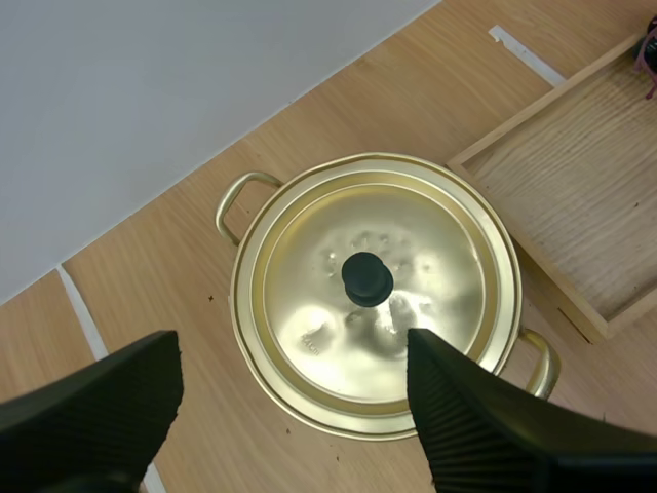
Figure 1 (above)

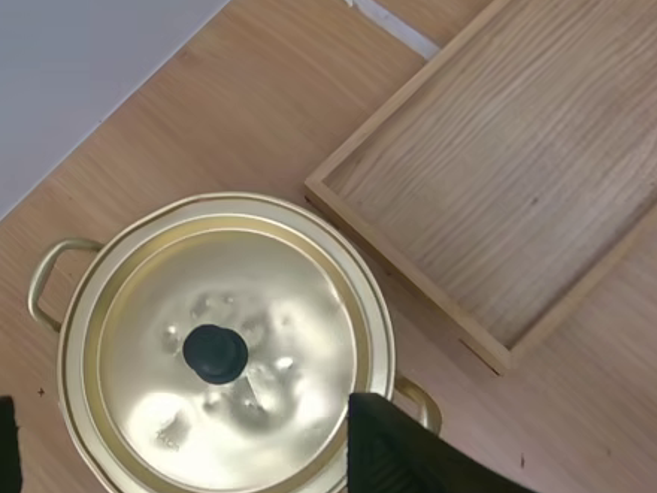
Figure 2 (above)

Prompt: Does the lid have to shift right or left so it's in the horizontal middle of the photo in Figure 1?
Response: left

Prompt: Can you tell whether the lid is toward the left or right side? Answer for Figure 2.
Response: left

